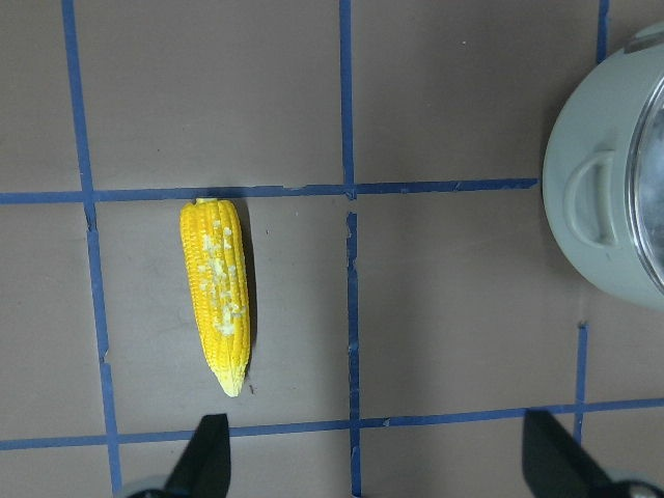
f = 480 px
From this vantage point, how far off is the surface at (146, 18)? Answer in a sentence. The camera is separated from the surface at (146, 18) by 41.5 centimetres.
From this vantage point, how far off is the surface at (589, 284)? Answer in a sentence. The camera is separated from the surface at (589, 284) by 48.6 centimetres.
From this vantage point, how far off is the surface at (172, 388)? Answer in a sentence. The camera is separated from the surface at (172, 388) by 46.8 centimetres.
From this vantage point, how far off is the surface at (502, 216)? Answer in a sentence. The camera is separated from the surface at (502, 216) by 46.8 centimetres.
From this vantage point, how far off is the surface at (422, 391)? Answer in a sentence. The camera is separated from the surface at (422, 391) by 48.8 centimetres.
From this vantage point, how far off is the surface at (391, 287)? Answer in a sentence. The camera is separated from the surface at (391, 287) by 47.0 centimetres.
